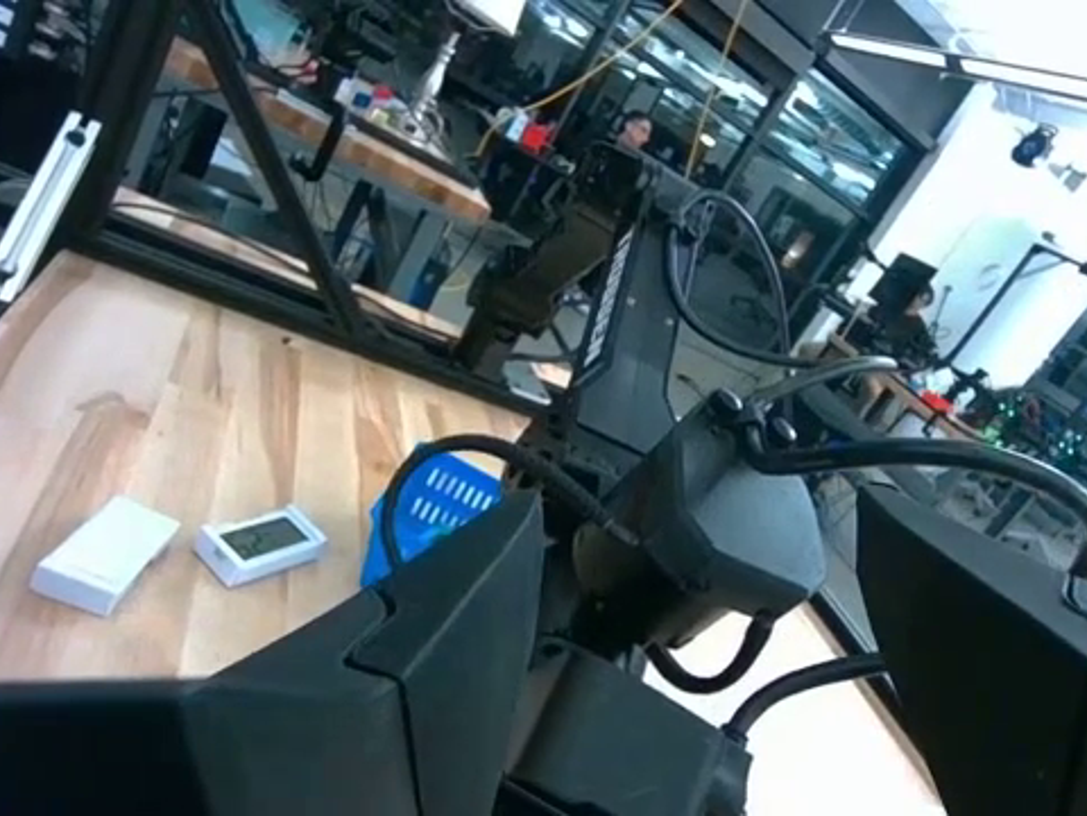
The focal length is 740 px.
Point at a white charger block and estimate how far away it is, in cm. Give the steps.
Pixel: (84, 576)
Edge pixels: (63, 602), (143, 507)
Size in the image = √((143 − 63)² + (602 − 507)²) = 124 px
Physical size ≈ 5.8 cm
Depth = focal length × physical size ÷ size in the image = 740 × 5.8 ÷ 124 = 34.6 cm
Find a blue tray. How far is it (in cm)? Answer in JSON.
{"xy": [451, 490], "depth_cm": 52.3}
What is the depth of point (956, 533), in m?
0.087
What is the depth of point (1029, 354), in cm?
435.8
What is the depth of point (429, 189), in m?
1.612
